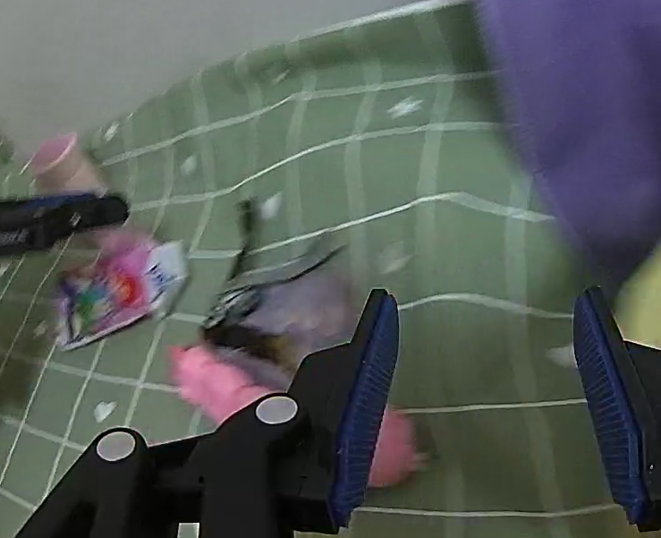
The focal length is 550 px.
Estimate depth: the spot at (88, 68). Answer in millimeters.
425 millimeters
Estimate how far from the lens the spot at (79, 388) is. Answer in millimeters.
332 millimeters
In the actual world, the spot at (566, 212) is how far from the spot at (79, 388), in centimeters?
31.2 centimeters
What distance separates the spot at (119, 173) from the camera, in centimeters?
45.6 centimeters
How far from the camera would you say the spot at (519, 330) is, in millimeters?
235 millimeters
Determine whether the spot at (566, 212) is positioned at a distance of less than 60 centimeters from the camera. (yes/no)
yes
